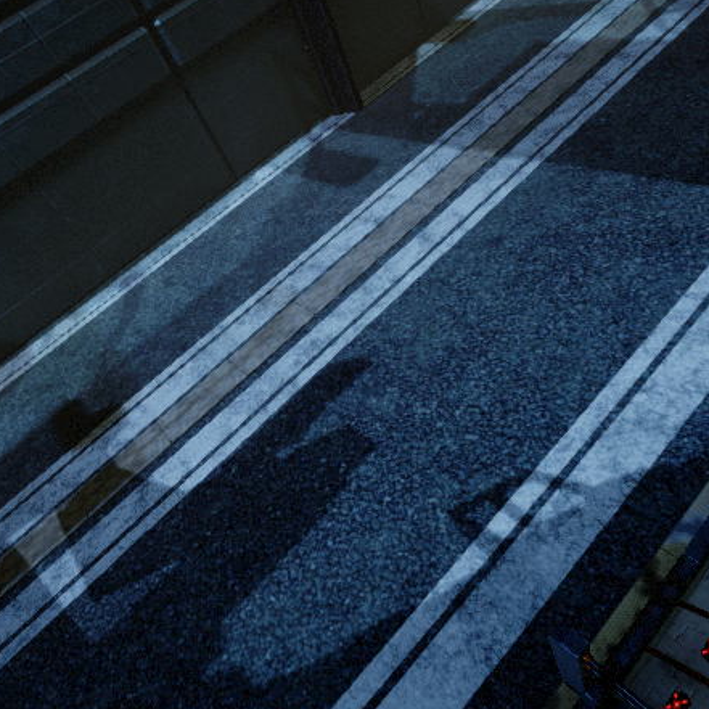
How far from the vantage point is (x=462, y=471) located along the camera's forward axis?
15.7 ft

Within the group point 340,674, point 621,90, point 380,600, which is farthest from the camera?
point 621,90

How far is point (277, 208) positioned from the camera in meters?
9.57

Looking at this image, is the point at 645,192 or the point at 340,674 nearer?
the point at 340,674

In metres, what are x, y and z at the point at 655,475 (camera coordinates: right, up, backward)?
(2.44, -0.98, -4.17)

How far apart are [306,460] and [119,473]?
2.58 m

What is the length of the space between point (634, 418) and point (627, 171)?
3.84m

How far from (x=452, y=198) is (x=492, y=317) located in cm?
270

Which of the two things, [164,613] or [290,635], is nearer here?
[290,635]

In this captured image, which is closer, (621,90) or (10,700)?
(10,700)

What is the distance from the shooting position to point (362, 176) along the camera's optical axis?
30.2ft

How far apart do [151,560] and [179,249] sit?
247 inches

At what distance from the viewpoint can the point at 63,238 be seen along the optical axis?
30.5ft

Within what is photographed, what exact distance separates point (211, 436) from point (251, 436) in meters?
0.59

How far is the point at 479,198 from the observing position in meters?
7.51

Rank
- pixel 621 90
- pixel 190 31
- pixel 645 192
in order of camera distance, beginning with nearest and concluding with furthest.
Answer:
pixel 645 192 < pixel 621 90 < pixel 190 31

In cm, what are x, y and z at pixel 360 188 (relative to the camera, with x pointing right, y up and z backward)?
(11, 285, -893)

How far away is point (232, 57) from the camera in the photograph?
9941mm

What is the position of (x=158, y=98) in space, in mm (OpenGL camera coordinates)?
(-3564, 4644, -9418)

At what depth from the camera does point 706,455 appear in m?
4.12

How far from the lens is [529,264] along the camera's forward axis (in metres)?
6.26

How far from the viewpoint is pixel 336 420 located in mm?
5726

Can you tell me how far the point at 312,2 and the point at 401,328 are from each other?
7320mm
